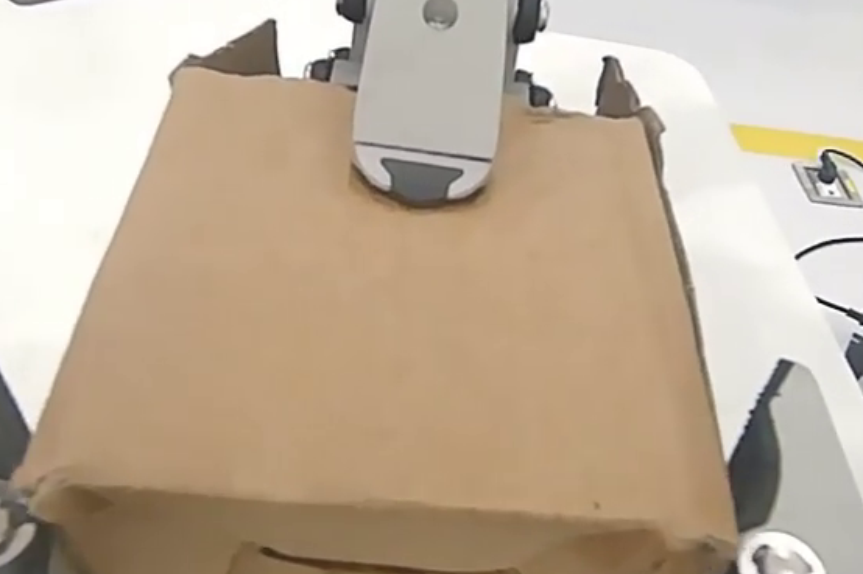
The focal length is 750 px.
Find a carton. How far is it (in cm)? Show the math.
Pixel: (391, 344)
Opposite edges: (60, 365), (719, 432)
Size in pixels = √((719 − 60)² + (432 − 365)²) = 662 px
Real size ≈ 8.0 cm
Depth = focal length × real size ÷ size in pixels = 750 × 8.0 ÷ 662 = 9.1 cm
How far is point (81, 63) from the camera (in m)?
0.428
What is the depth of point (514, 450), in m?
0.086
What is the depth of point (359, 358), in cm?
9.2
